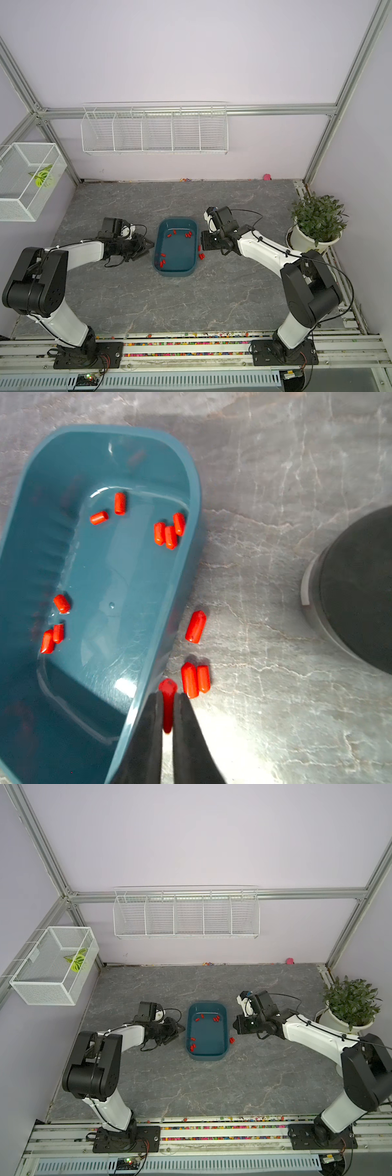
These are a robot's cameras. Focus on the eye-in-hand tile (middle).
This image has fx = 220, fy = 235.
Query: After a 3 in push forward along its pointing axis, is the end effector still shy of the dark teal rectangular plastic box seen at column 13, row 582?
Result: yes
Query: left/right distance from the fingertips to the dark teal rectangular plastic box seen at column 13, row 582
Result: left 14 cm
